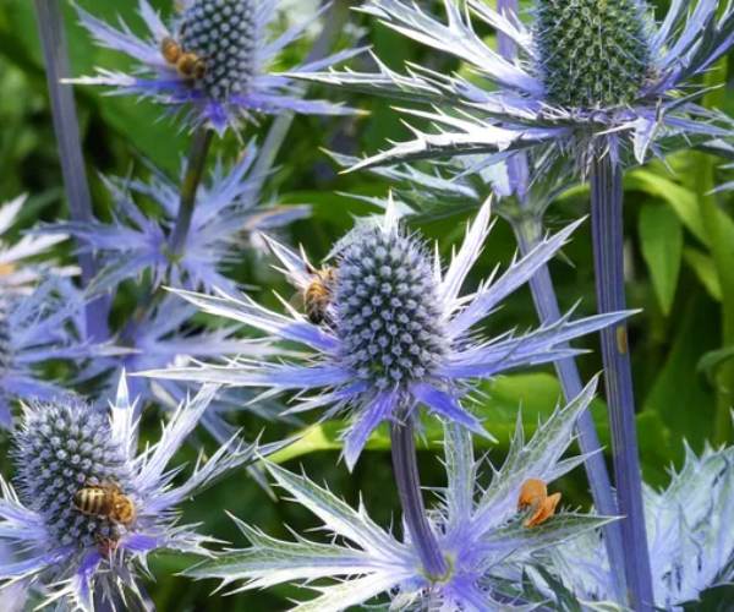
1. The honeybee seen at (105, 503), length end to end? A rough figure will do. Spell it out.
thirteen millimetres
2. How wide must the gripper open to fit around the blue flower stem seen at (619, 376)? A rough figure will do. Spell it out.
five millimetres
3. Can you estimate how far the blue flower stem seen at (619, 376) is from the honeybee seen at (105, 503)? A rough figure will do. Spell it out.
one hundred seven millimetres
